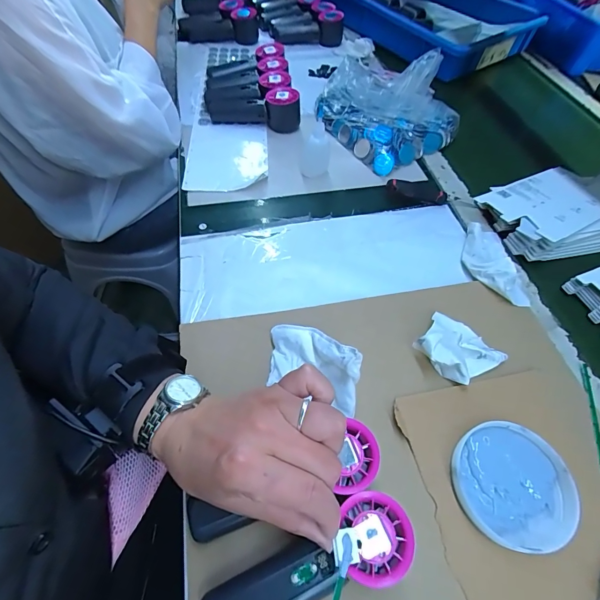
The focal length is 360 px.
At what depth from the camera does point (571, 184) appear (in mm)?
570

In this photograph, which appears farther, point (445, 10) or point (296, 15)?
point (445, 10)

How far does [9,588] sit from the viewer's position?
17.4cm

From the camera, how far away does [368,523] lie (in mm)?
266

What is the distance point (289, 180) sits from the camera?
1.815 ft

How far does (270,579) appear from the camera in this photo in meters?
0.26

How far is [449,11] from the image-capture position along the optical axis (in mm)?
1004

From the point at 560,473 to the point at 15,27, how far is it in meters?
0.73

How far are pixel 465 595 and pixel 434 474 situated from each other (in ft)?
0.28

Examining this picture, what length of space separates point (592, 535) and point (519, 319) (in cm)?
21.6

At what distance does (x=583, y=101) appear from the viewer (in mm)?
794

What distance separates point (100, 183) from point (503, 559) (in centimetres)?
74.7

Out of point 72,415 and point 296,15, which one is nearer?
point 72,415

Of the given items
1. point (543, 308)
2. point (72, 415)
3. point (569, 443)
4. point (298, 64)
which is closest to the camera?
point (72, 415)

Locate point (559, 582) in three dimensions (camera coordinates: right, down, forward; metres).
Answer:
(0.209, 0.228, 0.289)

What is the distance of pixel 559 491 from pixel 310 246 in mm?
365

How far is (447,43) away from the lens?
74.8cm

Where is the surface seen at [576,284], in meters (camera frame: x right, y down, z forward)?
(0.354, -0.020, 0.460)

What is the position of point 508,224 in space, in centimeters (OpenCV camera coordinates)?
(29.2, -10.5, 50.4)

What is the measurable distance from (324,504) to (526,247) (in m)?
0.45

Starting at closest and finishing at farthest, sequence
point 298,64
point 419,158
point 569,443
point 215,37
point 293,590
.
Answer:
point 293,590, point 569,443, point 419,158, point 298,64, point 215,37

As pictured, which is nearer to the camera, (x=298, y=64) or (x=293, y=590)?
(x=293, y=590)

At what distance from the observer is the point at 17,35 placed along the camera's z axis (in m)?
0.41
